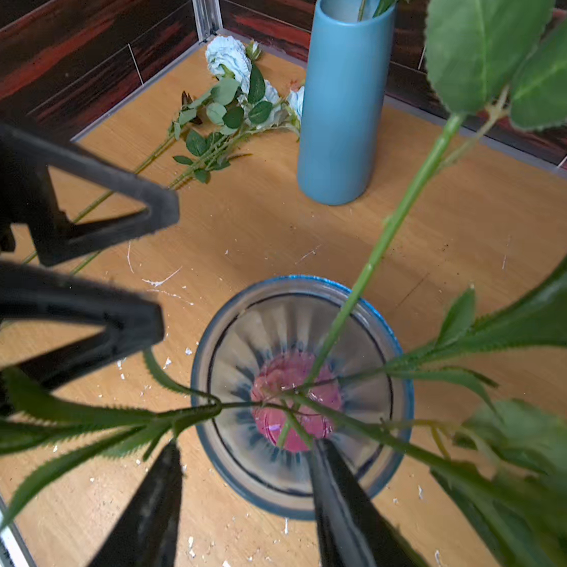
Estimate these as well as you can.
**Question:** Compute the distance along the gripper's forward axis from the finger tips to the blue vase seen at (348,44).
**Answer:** 11.9 inches from the fingertips.

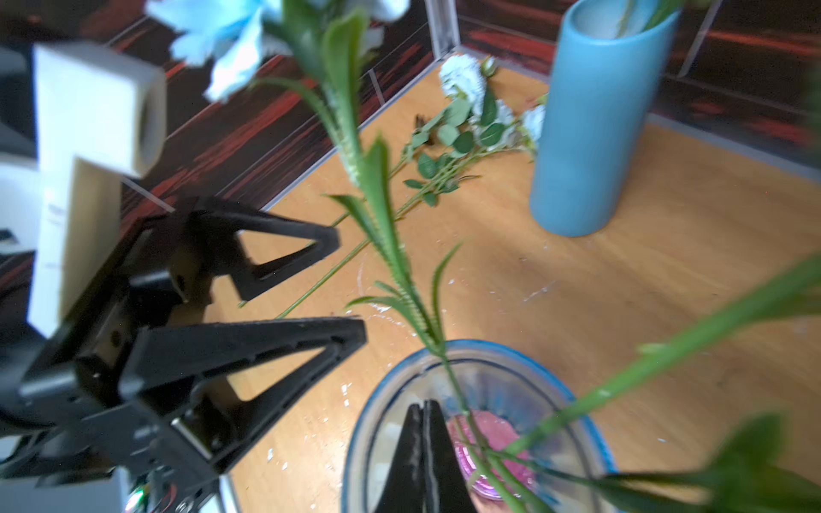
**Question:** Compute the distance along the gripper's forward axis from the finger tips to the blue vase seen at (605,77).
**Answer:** 7.4 inches from the fingertips.

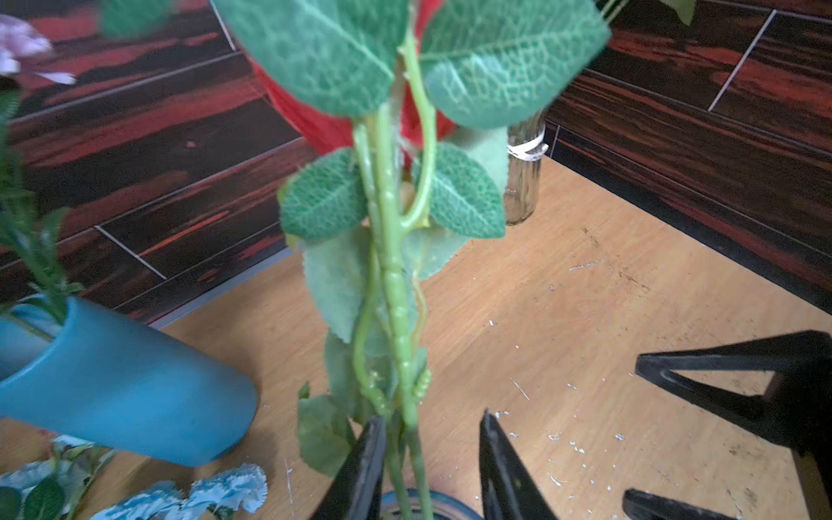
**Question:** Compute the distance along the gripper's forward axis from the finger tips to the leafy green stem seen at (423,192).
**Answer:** 0.6 inches from the fingertips.

